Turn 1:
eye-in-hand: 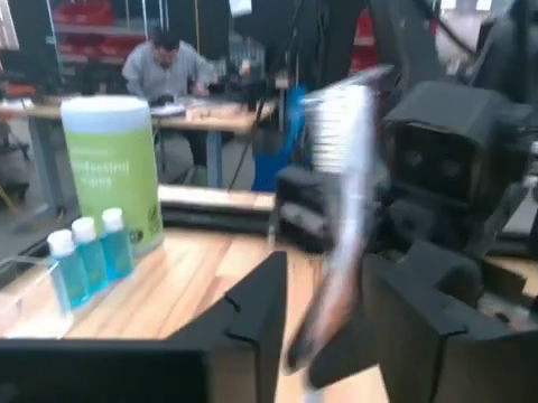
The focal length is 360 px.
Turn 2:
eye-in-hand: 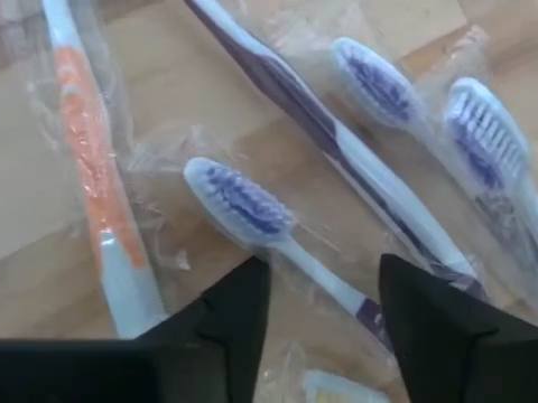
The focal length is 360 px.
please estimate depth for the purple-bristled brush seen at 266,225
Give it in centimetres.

It's 10.4 centimeters away.

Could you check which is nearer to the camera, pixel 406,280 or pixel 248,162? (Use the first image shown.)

Pixel 406,280, I think.

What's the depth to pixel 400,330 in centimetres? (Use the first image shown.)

It's 7.5 centimeters away.

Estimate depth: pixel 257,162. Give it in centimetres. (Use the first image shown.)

Close to 224.4 centimeters.

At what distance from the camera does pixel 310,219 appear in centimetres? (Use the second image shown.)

The depth is 11.3 centimeters.

